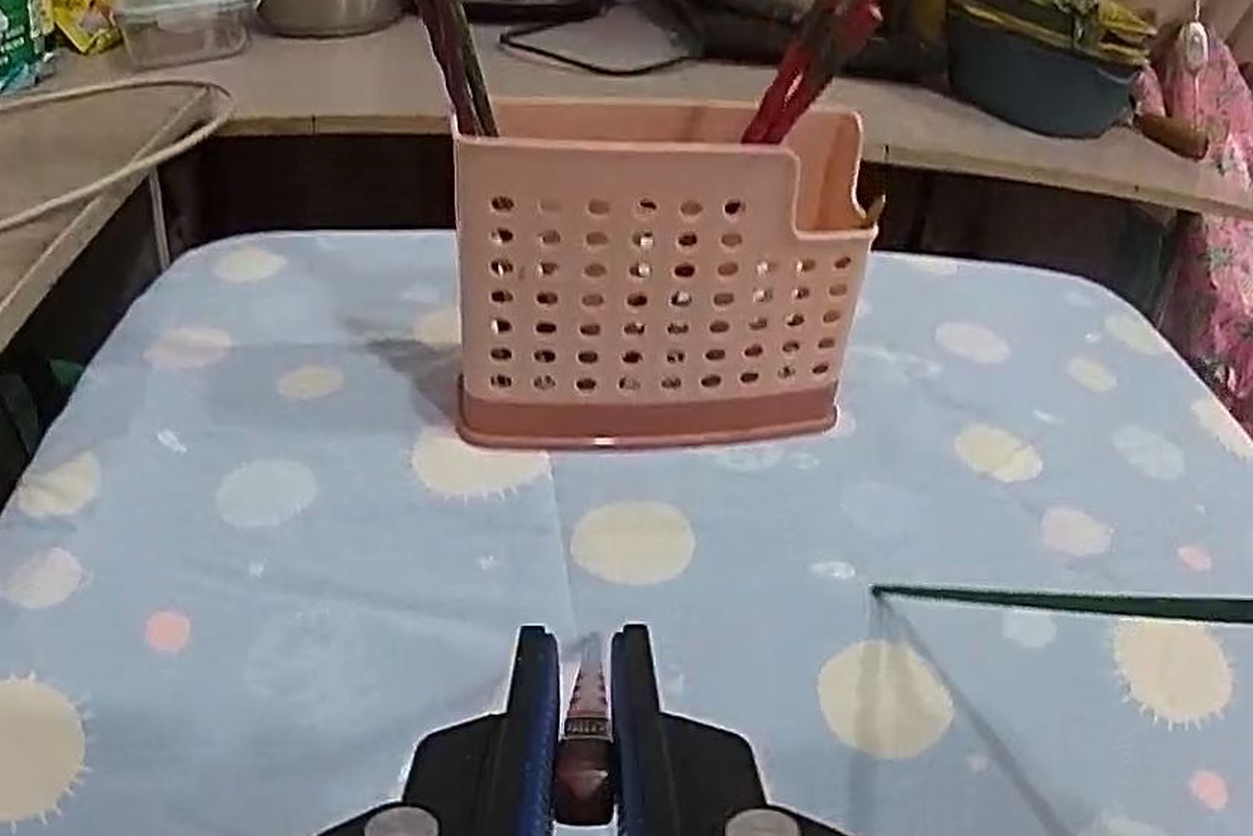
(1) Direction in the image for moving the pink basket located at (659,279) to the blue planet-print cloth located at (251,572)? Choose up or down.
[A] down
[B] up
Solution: [A]
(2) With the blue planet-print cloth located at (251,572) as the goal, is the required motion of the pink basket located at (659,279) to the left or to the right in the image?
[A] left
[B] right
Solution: [A]
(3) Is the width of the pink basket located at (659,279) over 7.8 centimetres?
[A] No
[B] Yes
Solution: [B]
